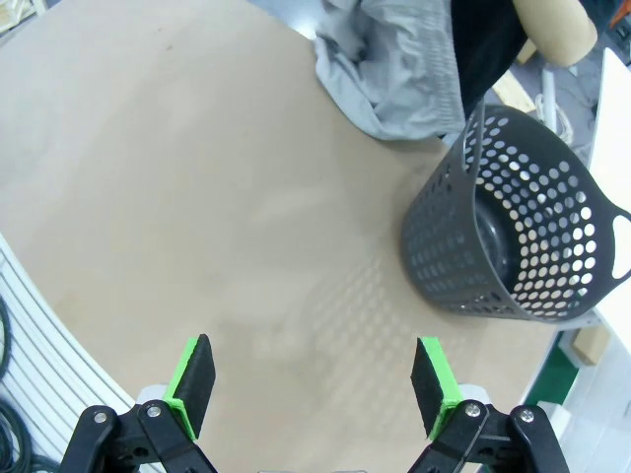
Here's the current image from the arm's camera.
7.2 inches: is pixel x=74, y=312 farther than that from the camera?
Yes
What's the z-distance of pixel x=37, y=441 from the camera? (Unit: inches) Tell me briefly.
12.8 inches, roughly.
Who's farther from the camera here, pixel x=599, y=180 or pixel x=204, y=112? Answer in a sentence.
That's pixel x=599, y=180.
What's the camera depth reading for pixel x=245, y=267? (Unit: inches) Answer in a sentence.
I'd say 17.4 inches.
